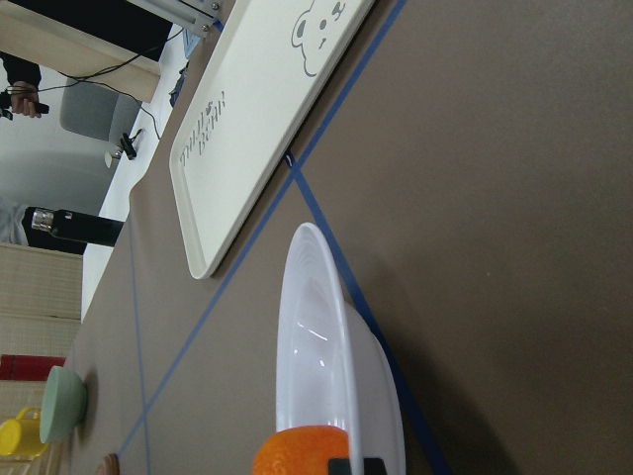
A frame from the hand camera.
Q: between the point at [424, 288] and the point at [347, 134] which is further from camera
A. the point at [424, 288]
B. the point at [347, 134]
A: B.
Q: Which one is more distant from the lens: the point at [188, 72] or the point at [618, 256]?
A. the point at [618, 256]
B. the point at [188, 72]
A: B.
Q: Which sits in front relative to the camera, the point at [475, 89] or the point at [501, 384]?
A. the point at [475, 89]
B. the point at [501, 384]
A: B.
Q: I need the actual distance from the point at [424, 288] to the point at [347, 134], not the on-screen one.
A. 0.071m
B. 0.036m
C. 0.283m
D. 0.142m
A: D.
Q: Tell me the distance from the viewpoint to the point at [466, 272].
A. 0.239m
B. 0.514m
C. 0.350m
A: A.
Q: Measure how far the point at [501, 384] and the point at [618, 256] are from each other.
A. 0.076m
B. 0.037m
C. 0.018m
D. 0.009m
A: A.
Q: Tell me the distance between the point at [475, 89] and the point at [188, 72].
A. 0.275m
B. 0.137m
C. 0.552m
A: C.
